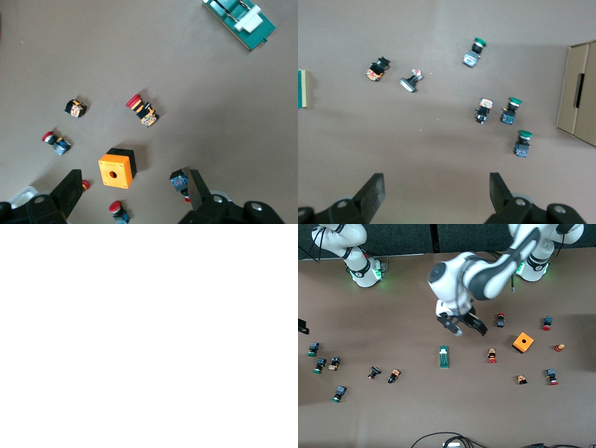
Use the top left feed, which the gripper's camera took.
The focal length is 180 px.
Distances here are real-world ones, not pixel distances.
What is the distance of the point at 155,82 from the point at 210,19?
16.0cm

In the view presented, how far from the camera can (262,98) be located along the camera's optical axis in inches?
13.57

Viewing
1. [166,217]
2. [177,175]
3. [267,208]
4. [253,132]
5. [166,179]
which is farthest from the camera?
[166,217]

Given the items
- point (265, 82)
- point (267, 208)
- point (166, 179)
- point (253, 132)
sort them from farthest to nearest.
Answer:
point (166, 179) > point (253, 132) > point (265, 82) > point (267, 208)

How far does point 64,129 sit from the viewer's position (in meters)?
0.543

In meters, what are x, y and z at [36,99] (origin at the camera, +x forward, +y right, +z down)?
(0.535, -0.340, -0.043)

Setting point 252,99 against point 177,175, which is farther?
point 177,175

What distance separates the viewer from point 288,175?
0.382 metres

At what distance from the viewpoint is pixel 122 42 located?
15.45 inches

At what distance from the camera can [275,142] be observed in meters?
0.366

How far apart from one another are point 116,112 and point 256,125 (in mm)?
319

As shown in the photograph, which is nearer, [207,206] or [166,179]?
[207,206]

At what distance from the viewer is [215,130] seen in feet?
1.302

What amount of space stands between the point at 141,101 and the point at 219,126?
18.3 cm

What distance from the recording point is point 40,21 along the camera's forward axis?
17.19 inches

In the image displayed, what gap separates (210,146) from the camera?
415 millimetres

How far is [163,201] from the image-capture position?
522 millimetres

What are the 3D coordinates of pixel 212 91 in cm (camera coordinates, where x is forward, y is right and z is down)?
(36.9, 12.7, -4.7)

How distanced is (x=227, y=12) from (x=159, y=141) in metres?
0.303

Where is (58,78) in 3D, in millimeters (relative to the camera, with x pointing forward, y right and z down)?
(480, -245, -96)

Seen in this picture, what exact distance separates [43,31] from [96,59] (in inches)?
6.14

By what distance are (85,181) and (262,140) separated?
529mm

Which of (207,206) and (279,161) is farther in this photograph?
(279,161)
